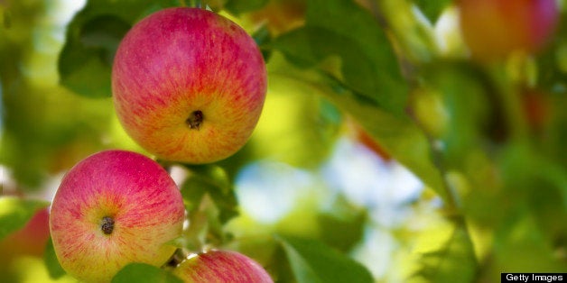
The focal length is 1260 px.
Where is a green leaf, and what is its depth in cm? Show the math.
Location: (374, 123)
Edge pixels: (274, 54), (442, 182)
Size in the image = √((442 - 274)² + (182 - 54)²) = 211 px
Real size ≈ 10.9 cm
Depth = focal length · real size / size in the image = 1260 · 10.9 / 211 = 65.1 cm
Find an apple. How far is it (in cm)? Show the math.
Location: (188, 85)
Edge pixels: (139, 22), (238, 148)
Size in the image = √((238 - 139)² + (148 - 22)²) = 160 px
Real size ≈ 7.1 cm
Depth = focal length · real size / size in the image = 1260 · 7.1 / 160 = 55.9 cm
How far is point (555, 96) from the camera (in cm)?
92.5
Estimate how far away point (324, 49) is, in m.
0.63
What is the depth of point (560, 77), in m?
0.92
